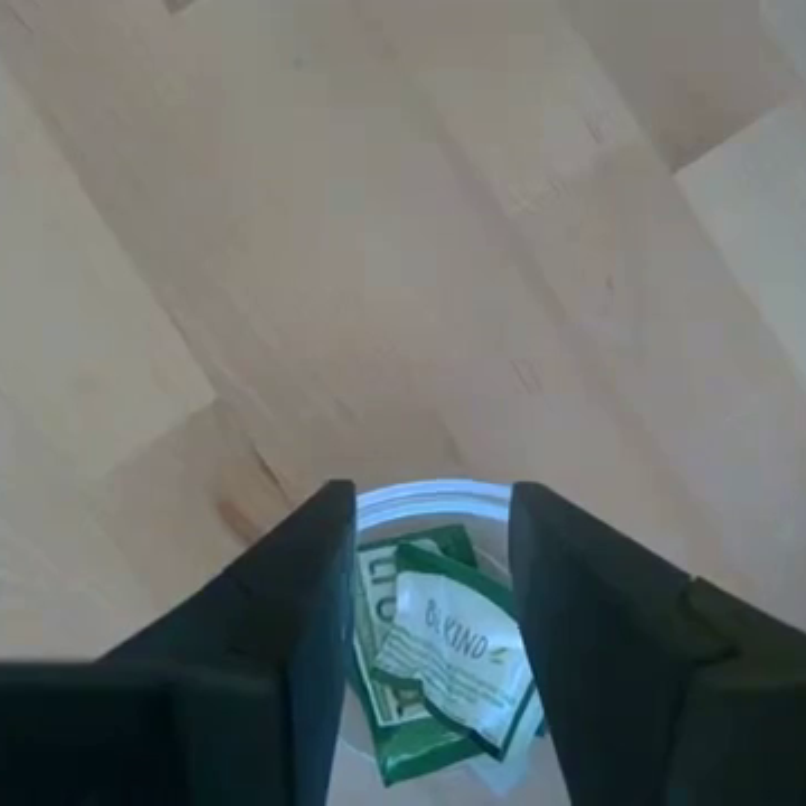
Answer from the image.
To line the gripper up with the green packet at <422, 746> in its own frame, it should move 0.4 cm right and 8.4 cm down.
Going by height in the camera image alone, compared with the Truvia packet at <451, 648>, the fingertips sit higher.
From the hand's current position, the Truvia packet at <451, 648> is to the right.
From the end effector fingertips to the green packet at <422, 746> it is 9.3 cm.
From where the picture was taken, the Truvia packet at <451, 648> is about 17.3 cm away.
